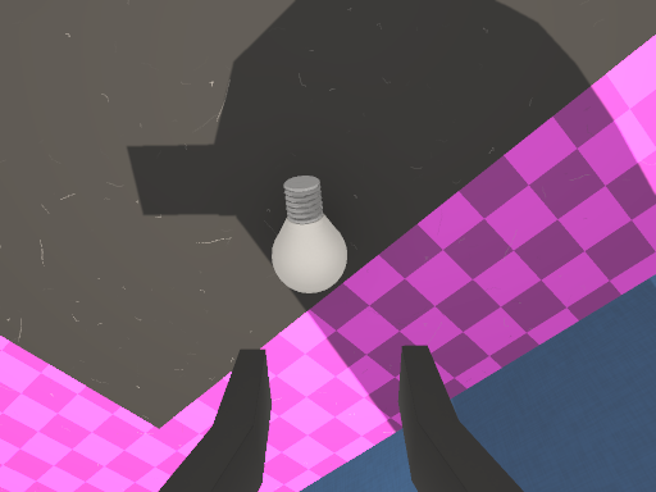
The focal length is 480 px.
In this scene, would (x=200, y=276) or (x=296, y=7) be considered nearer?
(x=296, y=7)

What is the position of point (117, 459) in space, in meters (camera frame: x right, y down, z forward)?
(-0.125, 0.127, 0.284)

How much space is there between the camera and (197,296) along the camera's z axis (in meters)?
0.223

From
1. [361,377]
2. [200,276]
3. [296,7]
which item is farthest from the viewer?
[361,377]

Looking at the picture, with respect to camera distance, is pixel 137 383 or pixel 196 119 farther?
pixel 137 383

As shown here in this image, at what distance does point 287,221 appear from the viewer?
0.182 metres

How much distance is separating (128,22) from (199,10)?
0.082 feet

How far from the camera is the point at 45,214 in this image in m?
0.202

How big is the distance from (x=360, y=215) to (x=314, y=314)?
56 millimetres

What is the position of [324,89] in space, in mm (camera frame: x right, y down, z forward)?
(-1, -57, 175)

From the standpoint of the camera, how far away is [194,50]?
16.9cm

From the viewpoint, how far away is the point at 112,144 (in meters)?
0.186

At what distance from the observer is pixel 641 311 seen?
1.331 feet

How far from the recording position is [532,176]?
19.1 centimetres

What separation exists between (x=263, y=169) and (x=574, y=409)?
0.347 metres

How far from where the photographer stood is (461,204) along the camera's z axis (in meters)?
0.198

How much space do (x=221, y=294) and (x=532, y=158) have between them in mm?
145

